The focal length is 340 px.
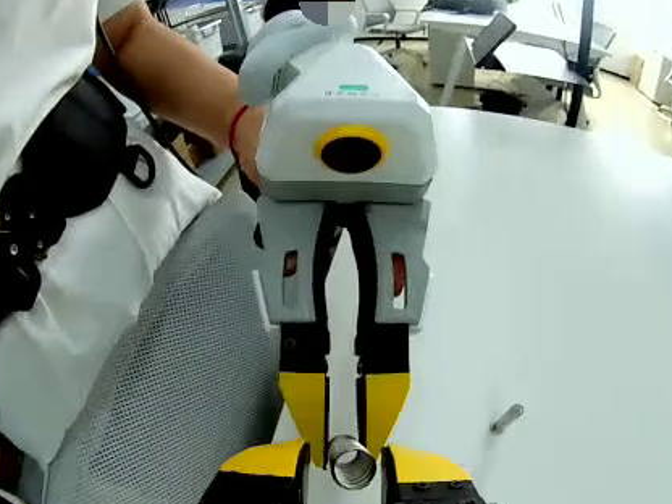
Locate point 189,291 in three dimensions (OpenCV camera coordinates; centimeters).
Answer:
(-13.0, 3.3, 28.4)

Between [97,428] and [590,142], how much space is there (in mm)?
888

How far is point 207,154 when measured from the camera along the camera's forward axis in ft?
6.032

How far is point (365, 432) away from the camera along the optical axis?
138 mm

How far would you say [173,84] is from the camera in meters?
0.247

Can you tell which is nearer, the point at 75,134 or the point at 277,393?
the point at 75,134

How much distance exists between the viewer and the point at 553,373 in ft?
0.921

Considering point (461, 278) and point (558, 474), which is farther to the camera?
point (461, 278)

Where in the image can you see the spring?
(351,464)

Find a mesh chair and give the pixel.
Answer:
[152, 403]

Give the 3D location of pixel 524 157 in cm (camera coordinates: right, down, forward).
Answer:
(33.0, -17.3, 52.5)

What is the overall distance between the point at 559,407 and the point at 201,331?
0.351 m

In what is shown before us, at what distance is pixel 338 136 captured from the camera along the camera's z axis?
100 mm

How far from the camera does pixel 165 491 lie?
21.5 cm

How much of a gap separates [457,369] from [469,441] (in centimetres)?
7.4

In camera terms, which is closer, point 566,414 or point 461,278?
point 566,414

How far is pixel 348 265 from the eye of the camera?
1.349ft

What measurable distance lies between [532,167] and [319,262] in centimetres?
51.6

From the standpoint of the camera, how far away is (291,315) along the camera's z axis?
0.139 metres
